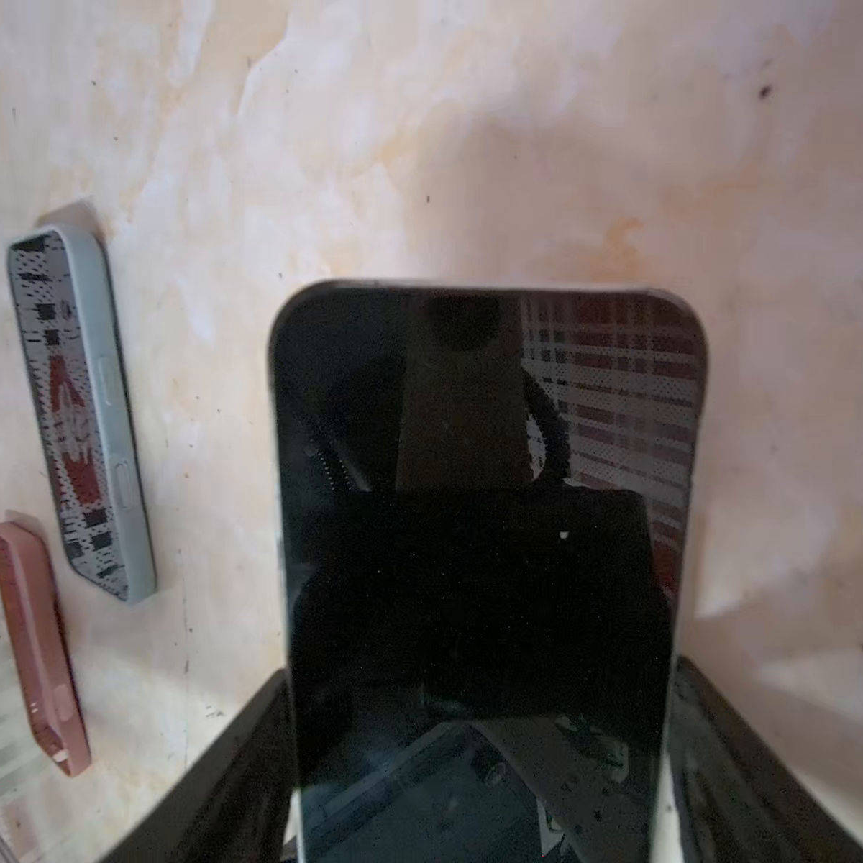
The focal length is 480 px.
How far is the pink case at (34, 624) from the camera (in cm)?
28.7
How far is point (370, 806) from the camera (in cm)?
8.3
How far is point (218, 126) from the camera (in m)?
0.14
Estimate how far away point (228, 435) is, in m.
0.17
